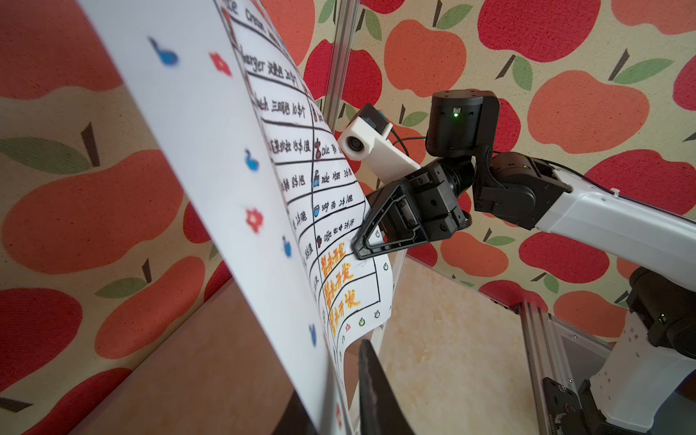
EE-frame vertical error the sheet at (210, 158) (inches)	up 3.0
fingertip-to-sheet at (210, 158) lateral offset (inches)	left 1.0
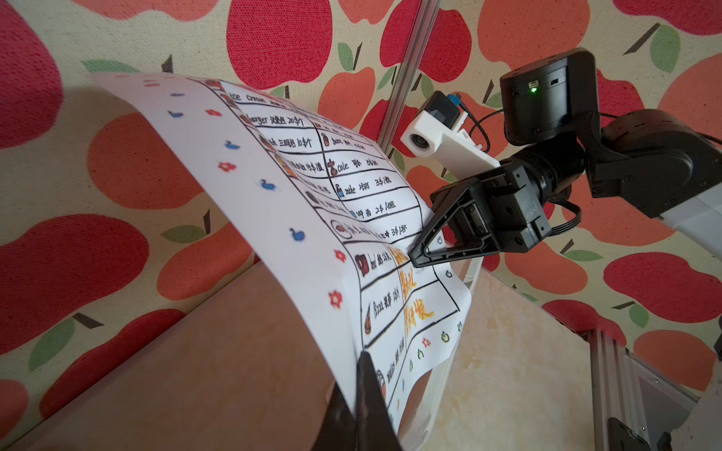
fingertip-to-orange text at (413, 308) lateral offset (inches)	right 1.8
